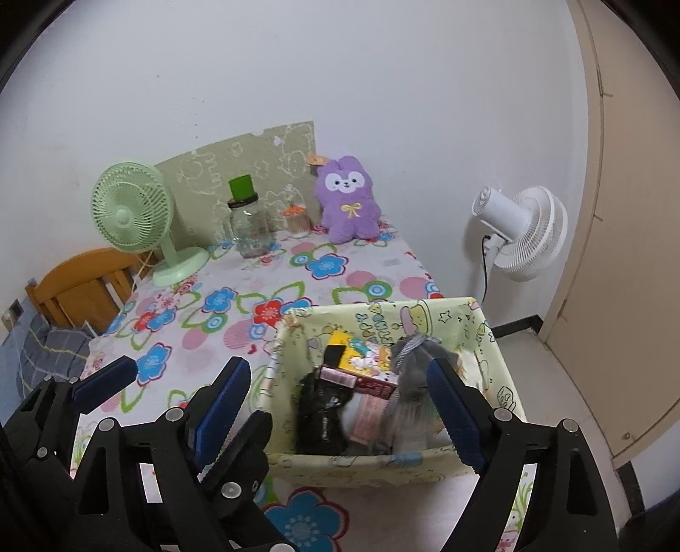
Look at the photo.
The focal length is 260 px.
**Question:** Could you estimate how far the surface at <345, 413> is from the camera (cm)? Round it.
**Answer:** That's 22 centimetres.

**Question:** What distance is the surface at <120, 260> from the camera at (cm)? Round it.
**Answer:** 63 centimetres.

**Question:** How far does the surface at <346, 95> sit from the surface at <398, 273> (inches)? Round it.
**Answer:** Roughly 18 inches.

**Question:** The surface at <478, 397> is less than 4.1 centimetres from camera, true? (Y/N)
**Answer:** N

